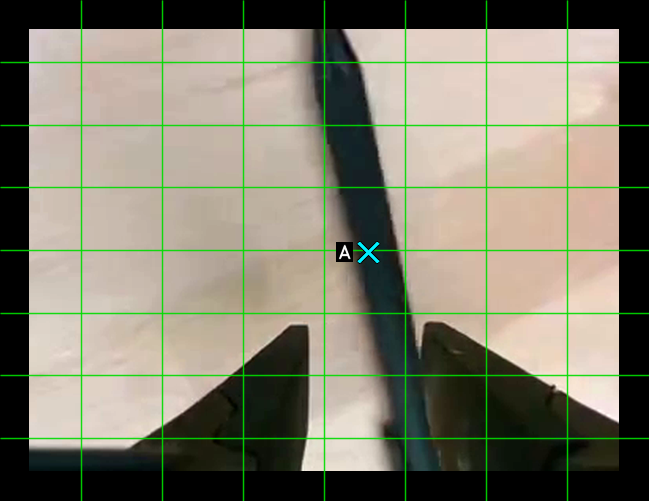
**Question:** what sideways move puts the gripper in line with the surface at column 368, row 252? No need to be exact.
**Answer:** My estimate is 4 mm right.

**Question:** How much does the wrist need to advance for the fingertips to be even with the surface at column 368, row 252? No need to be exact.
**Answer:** About 17 mm.

